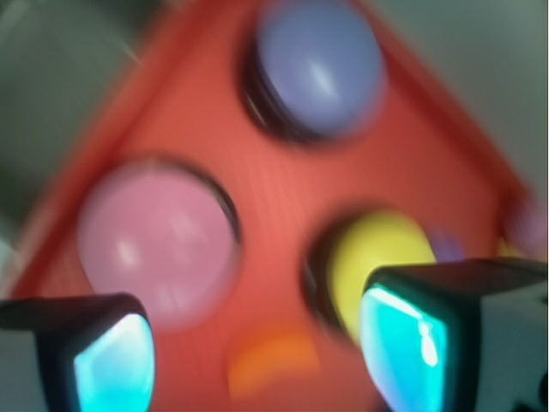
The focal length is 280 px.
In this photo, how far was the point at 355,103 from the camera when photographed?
15.1 centimetres

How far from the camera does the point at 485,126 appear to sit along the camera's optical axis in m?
0.216

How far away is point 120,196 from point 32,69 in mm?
105

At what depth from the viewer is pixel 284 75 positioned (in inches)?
5.61

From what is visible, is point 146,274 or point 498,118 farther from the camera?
point 498,118

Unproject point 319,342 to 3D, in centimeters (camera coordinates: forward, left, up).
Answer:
(18.9, -4.0, -9.0)

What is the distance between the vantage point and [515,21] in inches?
8.73

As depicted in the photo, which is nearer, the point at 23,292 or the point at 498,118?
the point at 23,292

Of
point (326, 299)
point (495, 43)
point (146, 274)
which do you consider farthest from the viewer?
point (495, 43)

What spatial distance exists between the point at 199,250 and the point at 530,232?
252 millimetres

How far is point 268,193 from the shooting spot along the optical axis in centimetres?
17.7

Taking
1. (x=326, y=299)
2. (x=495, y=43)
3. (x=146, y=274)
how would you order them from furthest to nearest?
1. (x=495, y=43)
2. (x=326, y=299)
3. (x=146, y=274)

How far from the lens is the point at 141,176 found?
0.128 meters

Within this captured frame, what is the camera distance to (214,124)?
0.168 m

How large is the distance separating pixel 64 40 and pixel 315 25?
0.471 ft

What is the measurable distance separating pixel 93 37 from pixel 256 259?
16.4 centimetres

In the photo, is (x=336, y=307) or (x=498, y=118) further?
(x=498, y=118)

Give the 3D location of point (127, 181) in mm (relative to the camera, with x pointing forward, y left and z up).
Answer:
(127, 61, 13)

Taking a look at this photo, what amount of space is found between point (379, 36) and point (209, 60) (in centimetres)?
11.5

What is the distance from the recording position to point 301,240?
0.601 feet

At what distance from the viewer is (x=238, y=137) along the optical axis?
171 mm

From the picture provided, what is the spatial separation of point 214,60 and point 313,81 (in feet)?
0.206

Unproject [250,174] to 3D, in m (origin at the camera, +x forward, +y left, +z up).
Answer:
(0.174, 0.007, 0.022)
